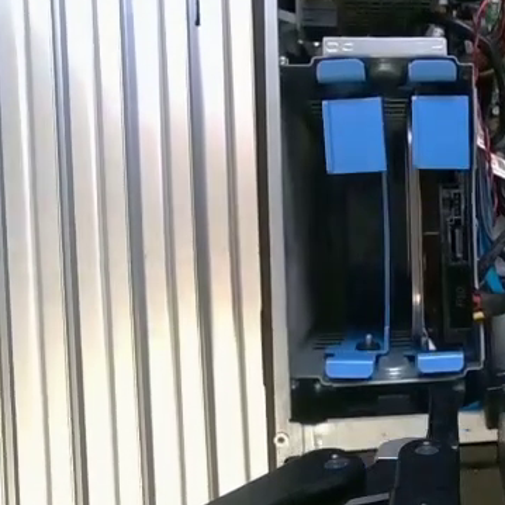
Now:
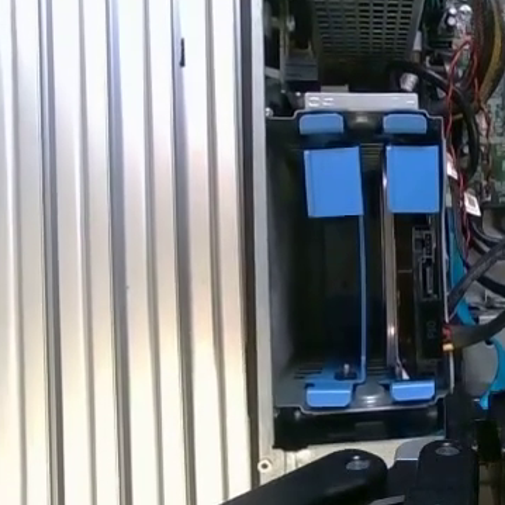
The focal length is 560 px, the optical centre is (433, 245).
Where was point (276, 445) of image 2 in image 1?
[293, 418]
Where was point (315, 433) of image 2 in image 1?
[335, 407]
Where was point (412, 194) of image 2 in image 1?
[440, 148]
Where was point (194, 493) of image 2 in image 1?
[216, 467]
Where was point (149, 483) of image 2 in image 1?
[170, 454]
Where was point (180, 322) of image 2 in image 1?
[199, 291]
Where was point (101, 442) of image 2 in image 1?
[121, 412]
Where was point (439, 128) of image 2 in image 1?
[470, 77]
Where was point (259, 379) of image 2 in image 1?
[275, 347]
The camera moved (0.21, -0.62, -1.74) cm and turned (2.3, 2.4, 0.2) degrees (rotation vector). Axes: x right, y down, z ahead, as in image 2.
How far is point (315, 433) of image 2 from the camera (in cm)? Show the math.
In image 1: (335, 407)
Lens distortion: small
Without the rotation = (335, 407) rotated by (-2.3, -2.4, -0.2) degrees = (310, 434)
Disparity in x = 310 - 315 = -5 px, too small to triangulate
Estimated depth ≈ 20.2 cm
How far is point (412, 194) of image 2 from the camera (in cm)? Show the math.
In image 1: (440, 148)
Lens distortion: small
Without the rotation = (440, 148) rotated by (-2.3, -2.4, -0.2) degrees = (416, 171)
Disparity in y = 171 - 194 = -23 px
Pixels from centre = 171 - 245 = -74 px
Depth = (focal length * move down - pixels from centre * move ahead) / disparity = (560 * (-0.62) - (-74) * (-1.74)) / (-23) = (-347.2 - 128.76) / (-23) = -475.96 / (-23) = 20.7 cm
